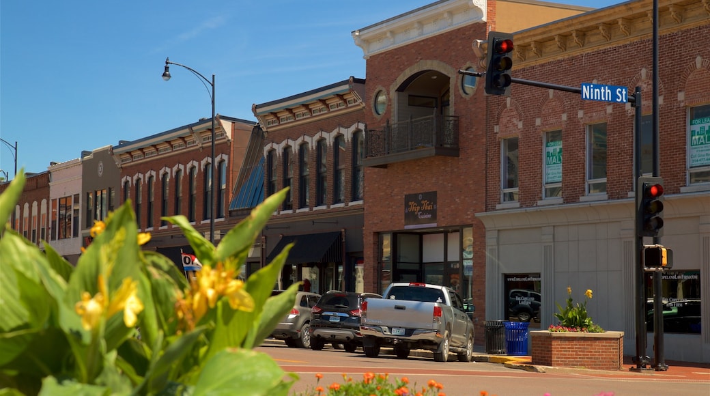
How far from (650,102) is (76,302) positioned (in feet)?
79.6

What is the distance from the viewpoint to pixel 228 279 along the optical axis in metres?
2.82

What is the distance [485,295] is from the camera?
29984mm

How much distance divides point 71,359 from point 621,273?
80.0ft

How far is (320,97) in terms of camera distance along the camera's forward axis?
123 feet

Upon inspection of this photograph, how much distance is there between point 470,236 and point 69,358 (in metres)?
28.7

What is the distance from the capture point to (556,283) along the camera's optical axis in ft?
91.0

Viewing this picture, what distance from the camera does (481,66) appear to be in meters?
30.0

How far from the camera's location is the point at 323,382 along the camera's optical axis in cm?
1464

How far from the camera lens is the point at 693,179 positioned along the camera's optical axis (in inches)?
948

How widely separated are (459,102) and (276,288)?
506 inches

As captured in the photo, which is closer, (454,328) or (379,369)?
(379,369)

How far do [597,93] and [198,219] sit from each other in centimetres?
2987

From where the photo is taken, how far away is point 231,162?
44031 millimetres

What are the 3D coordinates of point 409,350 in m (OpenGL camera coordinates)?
(1.49, -4.13, -25.81)

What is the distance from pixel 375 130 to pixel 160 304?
31300mm

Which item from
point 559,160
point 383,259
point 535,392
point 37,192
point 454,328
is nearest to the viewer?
point 535,392

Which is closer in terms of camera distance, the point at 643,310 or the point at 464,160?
the point at 643,310

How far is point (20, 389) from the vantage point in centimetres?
281

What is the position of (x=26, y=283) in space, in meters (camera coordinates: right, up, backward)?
(-0.90, -0.23, -2.62)

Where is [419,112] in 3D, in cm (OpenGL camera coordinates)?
(233, 309, -3438)

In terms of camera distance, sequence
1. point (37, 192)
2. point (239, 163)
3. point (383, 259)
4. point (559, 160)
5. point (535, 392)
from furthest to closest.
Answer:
point (37, 192), point (239, 163), point (383, 259), point (559, 160), point (535, 392)

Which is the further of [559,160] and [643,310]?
[559,160]
